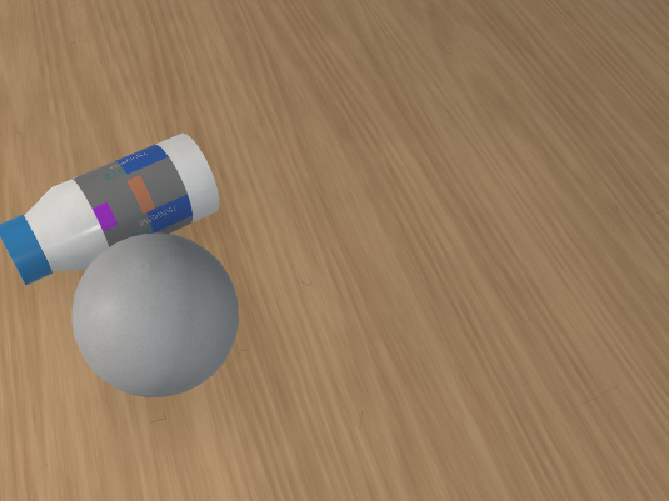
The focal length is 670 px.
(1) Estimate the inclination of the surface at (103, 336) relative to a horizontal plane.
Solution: 53°.
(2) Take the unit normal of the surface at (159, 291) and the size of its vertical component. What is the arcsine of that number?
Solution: 68°.
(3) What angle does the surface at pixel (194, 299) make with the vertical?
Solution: 53°.
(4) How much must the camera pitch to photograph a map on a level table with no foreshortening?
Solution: 38°.
